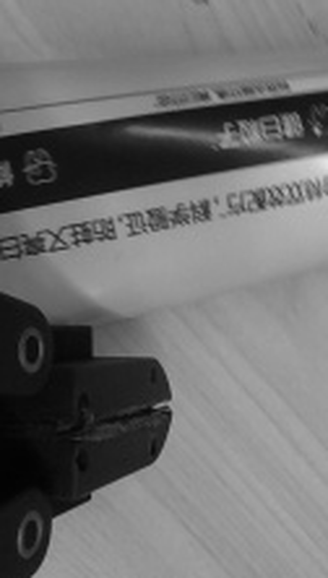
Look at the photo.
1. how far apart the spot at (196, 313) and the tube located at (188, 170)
The distance is about 1.3 in.
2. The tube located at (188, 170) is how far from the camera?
It's about 4.3 in away.
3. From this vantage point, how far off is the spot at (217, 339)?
5.0 in.
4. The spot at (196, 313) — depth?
Roughly 4.9 in from the viewpoint.
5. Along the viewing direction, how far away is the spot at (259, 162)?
It's roughly 4.4 in from the lens.
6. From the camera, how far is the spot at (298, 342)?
The camera is 5.3 in from the spot at (298, 342).
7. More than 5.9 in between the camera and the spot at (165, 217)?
Nope.
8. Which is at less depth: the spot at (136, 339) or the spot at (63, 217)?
The spot at (63, 217) is closer to the camera.
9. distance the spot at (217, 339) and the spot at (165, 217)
Just about 1.3 in.
